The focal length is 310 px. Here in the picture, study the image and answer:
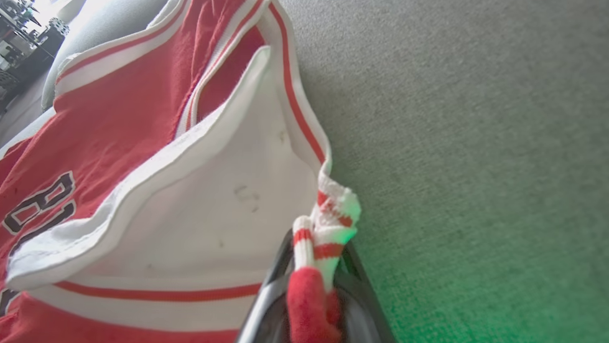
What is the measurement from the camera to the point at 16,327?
0.136 m

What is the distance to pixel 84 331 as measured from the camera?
0.122m

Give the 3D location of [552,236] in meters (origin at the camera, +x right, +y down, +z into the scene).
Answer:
(0.071, 0.019, 0.086)

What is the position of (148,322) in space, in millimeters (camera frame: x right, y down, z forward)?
(-57, 56, 113)

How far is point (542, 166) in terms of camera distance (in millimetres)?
95

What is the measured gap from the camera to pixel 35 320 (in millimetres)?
131

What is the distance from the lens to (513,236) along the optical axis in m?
0.089

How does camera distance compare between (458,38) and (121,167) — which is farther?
(121,167)

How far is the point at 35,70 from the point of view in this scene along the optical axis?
7.375 feet

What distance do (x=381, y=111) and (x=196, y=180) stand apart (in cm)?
8.2

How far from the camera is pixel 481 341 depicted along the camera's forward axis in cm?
8.0

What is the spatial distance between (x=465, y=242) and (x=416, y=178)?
1.06 inches

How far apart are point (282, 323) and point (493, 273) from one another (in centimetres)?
6.3

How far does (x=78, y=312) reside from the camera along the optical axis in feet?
0.402

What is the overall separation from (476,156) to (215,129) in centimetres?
9.6

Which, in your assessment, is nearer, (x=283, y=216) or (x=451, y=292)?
(x=451, y=292)

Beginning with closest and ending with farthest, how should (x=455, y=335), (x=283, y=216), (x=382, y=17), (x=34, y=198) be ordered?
1. (x=455, y=335)
2. (x=283, y=216)
3. (x=382, y=17)
4. (x=34, y=198)

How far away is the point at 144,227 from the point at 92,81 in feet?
0.466

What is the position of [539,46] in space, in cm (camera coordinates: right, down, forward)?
(9.1, -4.8, 11.7)

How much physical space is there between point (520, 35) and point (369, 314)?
0.415 ft

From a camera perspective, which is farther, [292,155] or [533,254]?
[292,155]

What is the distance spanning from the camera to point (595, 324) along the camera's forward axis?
0.239 feet

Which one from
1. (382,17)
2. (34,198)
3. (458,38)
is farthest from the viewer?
(34,198)
